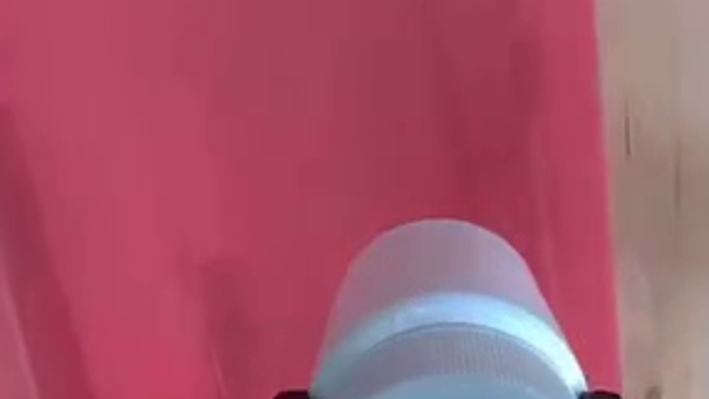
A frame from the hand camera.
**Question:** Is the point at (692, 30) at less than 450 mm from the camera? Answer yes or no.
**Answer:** yes

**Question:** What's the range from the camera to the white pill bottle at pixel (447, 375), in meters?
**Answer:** 0.084 m

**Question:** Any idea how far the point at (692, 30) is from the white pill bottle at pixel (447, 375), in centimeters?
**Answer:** 16.5 cm

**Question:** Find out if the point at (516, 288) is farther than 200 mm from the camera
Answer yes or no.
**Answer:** no

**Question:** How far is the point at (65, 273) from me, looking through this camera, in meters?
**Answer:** 0.252 m

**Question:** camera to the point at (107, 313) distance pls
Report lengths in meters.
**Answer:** 0.252 m

